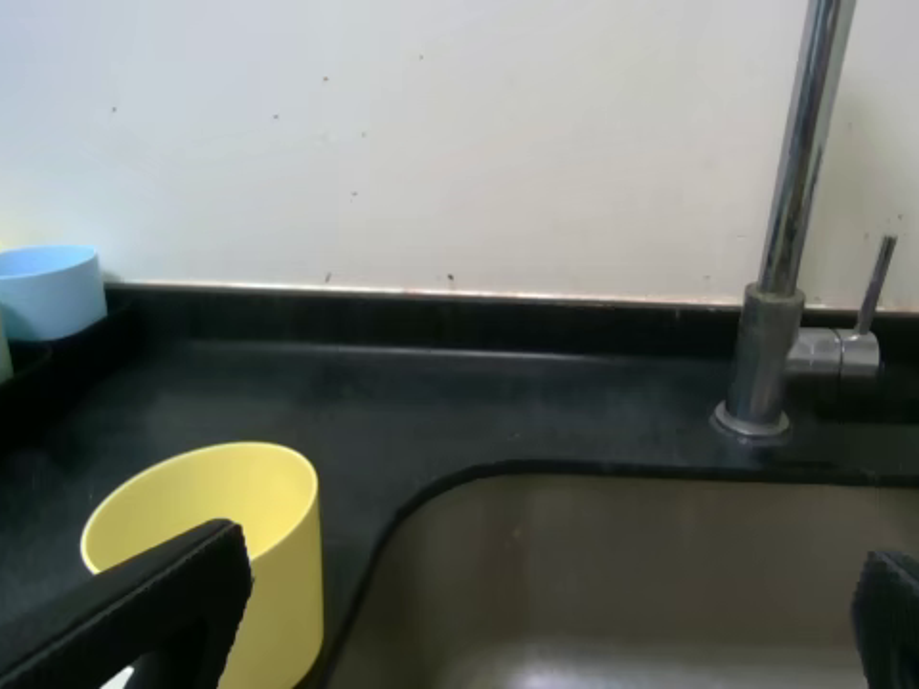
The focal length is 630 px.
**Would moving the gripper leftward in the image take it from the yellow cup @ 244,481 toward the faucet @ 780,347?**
no

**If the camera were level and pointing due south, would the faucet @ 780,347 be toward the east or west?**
west

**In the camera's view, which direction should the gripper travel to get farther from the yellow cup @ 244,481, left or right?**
right

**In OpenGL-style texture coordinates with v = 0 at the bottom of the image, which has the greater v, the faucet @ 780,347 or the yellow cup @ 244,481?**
the faucet

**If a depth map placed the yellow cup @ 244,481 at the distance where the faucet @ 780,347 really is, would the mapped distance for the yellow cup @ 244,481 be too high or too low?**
too high

